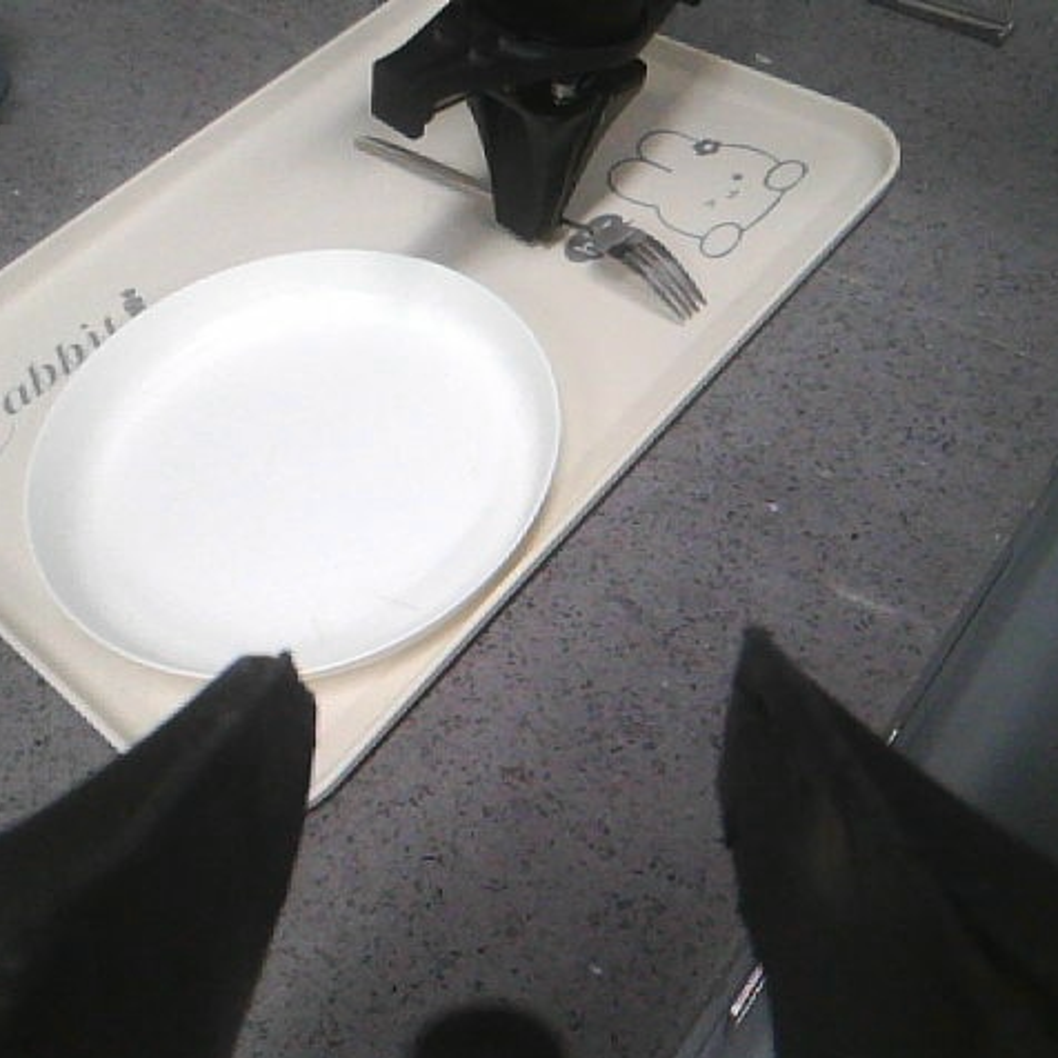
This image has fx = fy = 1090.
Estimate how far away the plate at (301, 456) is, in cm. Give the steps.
Actual span ≈ 18.1 cm
Opposite edges: (32, 463), (554, 463)
Apparent span = 554 - 32 = 522 px
Distance = focal length * actual span / apparent span = 1090 * 18.1 / 522 = 37.8 cm
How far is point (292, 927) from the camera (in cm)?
29.9
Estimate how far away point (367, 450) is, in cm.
38.8
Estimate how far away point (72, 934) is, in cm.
7.1
